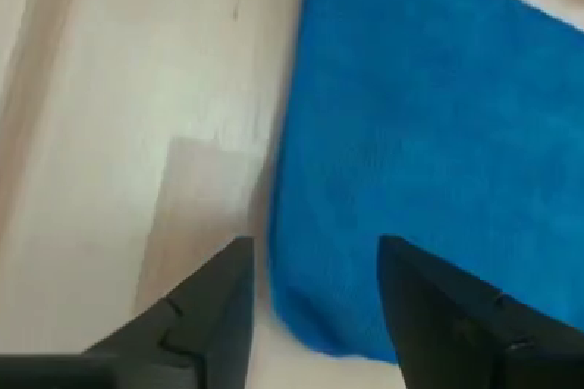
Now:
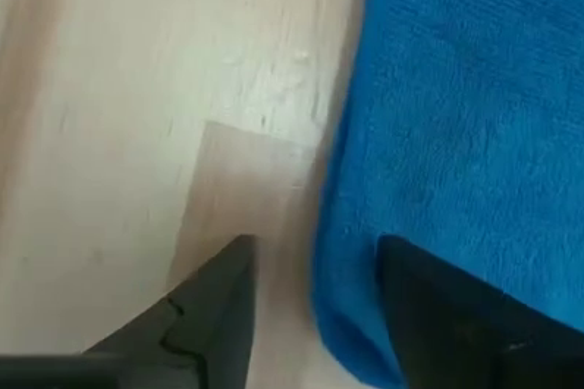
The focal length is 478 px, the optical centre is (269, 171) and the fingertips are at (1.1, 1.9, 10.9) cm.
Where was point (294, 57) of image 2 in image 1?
[240, 90]
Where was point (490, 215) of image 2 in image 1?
[403, 210]
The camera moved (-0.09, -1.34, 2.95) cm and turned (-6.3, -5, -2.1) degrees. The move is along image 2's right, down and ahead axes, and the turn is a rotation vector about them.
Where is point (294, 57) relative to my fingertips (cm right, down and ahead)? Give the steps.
Match in image 1: (240, 90)
Lens distortion: small
Corrected for the turn = (240, 90) rotated by (6.3, 5, 2.1) degrees = (286, 35)
Disparity in y = 35 − 57 = -22 px
Pixels from centre = 35 − 171 = -136 px
Depth = (focal length × move down − pixels from centre × move ahead) / disparity = (478 × (-1.34) − (-136) × 2.95) / (-22) = (-640.52 − (-401.2)) / (-22) = -239.32 / (-22) = 10.9 cm
Right of the camera = (x − centre x) × depth / focal length = (294 − 269) × 10.9 / 478 = 0.6 cm
Down from the camera = (y − centre y) × depth / focal length = (57 − 171) × 10.9 / 478 = -2.6 cm
Offset = (right, down, depth) − fingertips = (0.6, -2.6, 10.9) − (1.1, 1.9, 10.9) = (-0.5, -4.5, 0.0) cm
Between the fingers? no
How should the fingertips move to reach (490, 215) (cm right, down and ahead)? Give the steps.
Match in image 1: (403, 210)
Lens distortion: small
Corrected for the turn = (403, 210) rotated by (6.3, 5, 2.1) degrees = (448, 163)
Disparity in y = 163 − 215 = -52 px
Pixels from centre = 163 − 171 = -8 px
Depth = (focal length × move down − pixels from centre × move ahead) / disparity = (478 × (-1.34) − (-8) × 2.95) / (-52) = (-640.52 − (-23.6)) / (-52) = -616.92 / (-52) = 11.9 cm
Right of the camera = (x − centre x) × depth / focal length = (490 − 269) × 11.9 / 478 = 5.5 cm
Down from the camera = (y − centre y) × depth / focal length = (215 − 171) × 11.9 / 478 = 1.1 cm
Offset = (right, down, depth) − fingertips = (5.5, 1.1, 11.9) − (1.1, 1.9, 10.9) = (4.4, -0.8, 1.0) cm
Between the fingers? maybe
